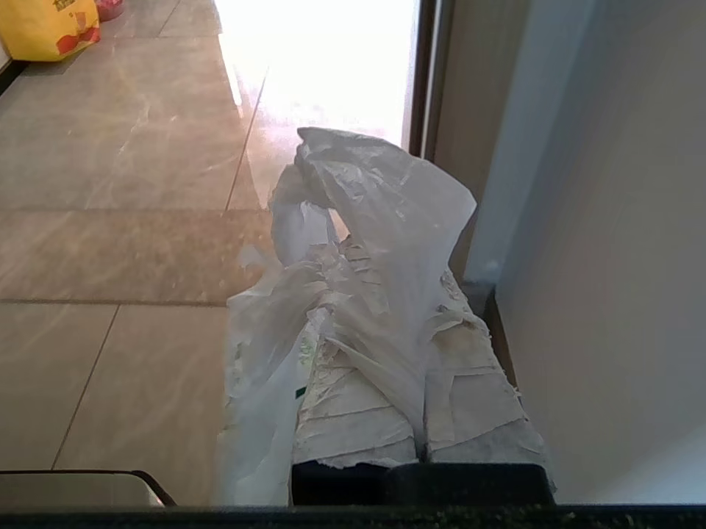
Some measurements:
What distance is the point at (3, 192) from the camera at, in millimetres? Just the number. 1094
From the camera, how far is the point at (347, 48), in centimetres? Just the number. 149.9
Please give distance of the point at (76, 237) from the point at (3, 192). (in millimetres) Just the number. 271
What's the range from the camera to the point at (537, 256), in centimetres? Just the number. 62.6
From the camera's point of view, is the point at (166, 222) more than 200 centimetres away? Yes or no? no
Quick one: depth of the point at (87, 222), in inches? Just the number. 40.5
